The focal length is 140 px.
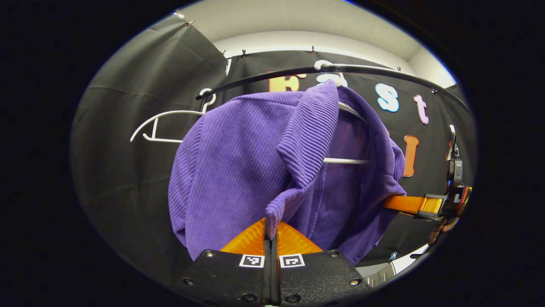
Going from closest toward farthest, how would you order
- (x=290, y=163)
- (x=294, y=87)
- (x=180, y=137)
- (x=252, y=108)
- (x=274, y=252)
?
(x=274, y=252) → (x=290, y=163) → (x=252, y=108) → (x=180, y=137) → (x=294, y=87)

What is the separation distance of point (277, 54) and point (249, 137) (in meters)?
1.034

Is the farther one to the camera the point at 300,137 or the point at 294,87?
the point at 294,87

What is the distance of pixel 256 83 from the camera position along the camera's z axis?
0.789 meters

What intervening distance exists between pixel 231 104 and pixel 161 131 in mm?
477

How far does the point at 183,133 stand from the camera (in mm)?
538

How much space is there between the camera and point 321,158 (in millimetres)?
122

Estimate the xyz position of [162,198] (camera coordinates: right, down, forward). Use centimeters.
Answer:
(-45.1, 20.0, 39.5)

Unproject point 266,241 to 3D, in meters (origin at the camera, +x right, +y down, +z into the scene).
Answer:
(-0.005, 0.078, 0.089)

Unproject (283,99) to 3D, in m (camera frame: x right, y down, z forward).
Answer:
(0.014, -0.078, 0.153)

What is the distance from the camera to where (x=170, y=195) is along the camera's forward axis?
0.380ft

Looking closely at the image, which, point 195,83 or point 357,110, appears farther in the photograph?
point 195,83

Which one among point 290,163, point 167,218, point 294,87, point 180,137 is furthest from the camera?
point 294,87

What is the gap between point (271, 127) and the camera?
15.2 centimetres

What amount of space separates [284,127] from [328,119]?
2.00 inches

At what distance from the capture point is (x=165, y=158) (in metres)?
0.435

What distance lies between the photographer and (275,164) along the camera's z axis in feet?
0.498

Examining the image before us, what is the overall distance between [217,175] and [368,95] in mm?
924

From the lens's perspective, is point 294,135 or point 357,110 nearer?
point 294,135

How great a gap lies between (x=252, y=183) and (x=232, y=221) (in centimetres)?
6.8

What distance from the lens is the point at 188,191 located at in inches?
4.73

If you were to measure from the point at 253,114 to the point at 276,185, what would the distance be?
0.318ft

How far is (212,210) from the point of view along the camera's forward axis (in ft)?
0.450
